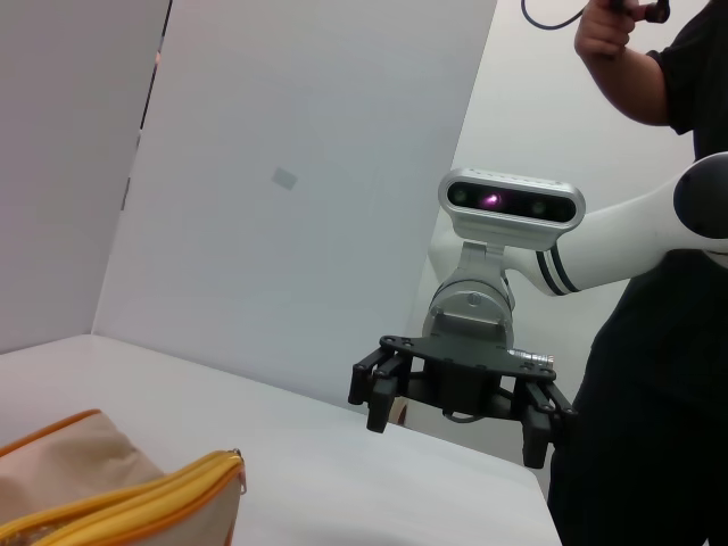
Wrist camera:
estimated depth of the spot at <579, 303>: 175.1 cm
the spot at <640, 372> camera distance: 87.4 cm
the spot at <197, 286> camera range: 93.5 cm
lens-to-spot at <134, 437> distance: 63.9 cm
